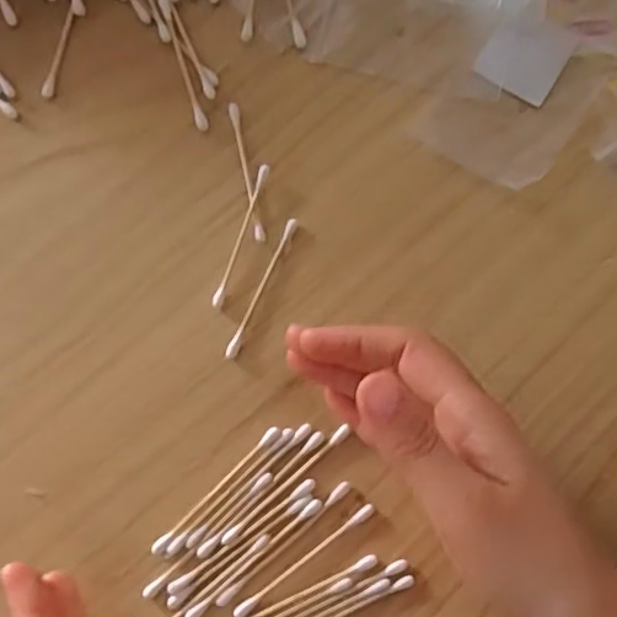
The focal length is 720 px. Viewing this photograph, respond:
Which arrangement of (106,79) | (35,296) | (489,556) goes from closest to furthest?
(489,556) → (35,296) → (106,79)

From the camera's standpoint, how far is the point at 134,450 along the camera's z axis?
312mm

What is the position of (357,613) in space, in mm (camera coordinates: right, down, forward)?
(20, 125, 288)

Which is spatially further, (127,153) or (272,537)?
(127,153)

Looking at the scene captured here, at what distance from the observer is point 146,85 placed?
36.2cm

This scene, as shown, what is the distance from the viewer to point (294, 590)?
11.48 inches

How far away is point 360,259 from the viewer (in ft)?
1.083

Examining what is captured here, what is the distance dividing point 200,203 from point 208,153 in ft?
0.085

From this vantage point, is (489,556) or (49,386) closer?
(489,556)

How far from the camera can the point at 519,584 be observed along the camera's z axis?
0.724 ft

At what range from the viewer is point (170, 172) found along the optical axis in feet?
1.137

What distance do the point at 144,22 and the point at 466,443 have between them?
259 mm

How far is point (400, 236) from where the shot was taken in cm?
33.0

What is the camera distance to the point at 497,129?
1.113 feet

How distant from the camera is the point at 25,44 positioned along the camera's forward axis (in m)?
0.372

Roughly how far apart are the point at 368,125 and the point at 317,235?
58 mm

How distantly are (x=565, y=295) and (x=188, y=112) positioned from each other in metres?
0.193

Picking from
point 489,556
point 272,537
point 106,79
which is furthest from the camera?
point 106,79

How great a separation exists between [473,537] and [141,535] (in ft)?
0.484

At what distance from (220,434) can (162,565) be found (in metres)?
0.058

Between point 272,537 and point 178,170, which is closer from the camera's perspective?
point 272,537

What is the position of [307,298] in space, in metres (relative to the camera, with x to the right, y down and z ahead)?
(0.001, -0.004, 0.327)

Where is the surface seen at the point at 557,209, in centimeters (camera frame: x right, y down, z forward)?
(11.5, -4.5, 32.5)
